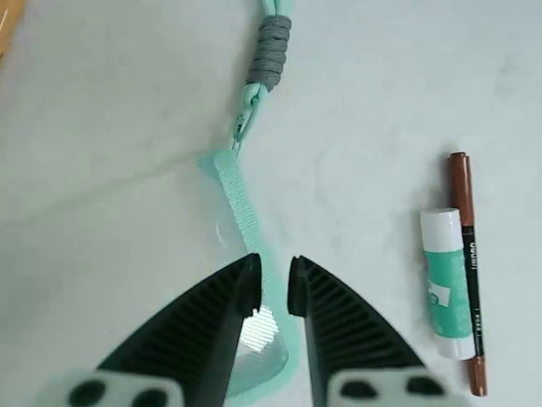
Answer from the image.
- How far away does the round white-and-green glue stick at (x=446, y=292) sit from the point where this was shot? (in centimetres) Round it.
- 21 cm
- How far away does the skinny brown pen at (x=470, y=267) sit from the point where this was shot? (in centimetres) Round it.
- 22 cm
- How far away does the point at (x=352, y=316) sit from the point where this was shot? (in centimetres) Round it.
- 10 cm
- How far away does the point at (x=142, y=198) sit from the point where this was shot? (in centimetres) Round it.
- 21 cm
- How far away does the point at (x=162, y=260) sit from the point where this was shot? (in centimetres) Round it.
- 21 cm
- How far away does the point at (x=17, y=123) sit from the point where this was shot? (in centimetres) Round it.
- 20 cm
